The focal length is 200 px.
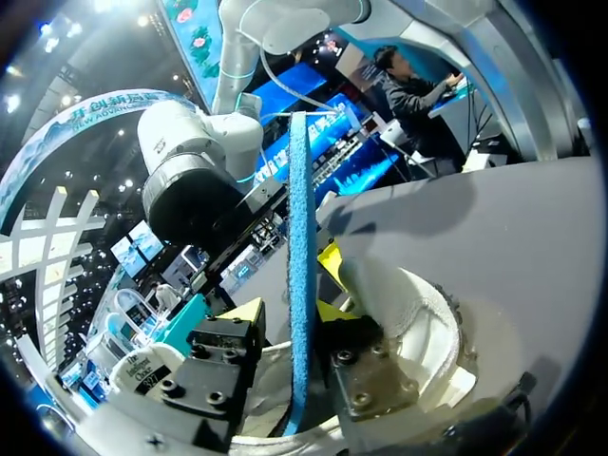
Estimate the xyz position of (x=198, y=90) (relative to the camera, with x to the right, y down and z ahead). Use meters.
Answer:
(-2.408, -3.319, 3.612)

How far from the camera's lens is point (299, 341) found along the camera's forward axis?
0.212ft

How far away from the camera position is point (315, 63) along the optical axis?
3.65 meters

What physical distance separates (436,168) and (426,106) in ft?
2.48

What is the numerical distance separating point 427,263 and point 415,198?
0.17 meters

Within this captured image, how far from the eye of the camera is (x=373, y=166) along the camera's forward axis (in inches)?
90.79

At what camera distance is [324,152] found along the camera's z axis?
2.35 metres

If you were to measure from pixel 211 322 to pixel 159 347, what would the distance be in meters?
0.07

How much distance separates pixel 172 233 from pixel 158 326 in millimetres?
5721

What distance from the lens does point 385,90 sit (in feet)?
3.45

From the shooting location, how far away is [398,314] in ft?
0.25

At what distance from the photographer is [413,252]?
23.1 centimetres

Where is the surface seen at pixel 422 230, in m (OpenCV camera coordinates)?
(0.177, 0.004, 0.246)

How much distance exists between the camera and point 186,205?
5.07 inches

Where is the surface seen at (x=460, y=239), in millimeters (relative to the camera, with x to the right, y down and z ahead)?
(185, 14, 173)

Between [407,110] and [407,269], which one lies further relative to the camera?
[407,110]

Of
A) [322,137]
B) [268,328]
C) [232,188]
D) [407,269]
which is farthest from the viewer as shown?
[322,137]

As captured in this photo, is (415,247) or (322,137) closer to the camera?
(415,247)

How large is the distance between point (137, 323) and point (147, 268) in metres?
2.28

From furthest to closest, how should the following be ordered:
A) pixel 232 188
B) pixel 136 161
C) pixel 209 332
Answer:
pixel 136 161 → pixel 232 188 → pixel 209 332

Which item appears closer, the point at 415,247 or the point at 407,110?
the point at 415,247

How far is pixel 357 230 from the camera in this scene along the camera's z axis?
1.409 feet

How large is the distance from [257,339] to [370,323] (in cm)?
5.4
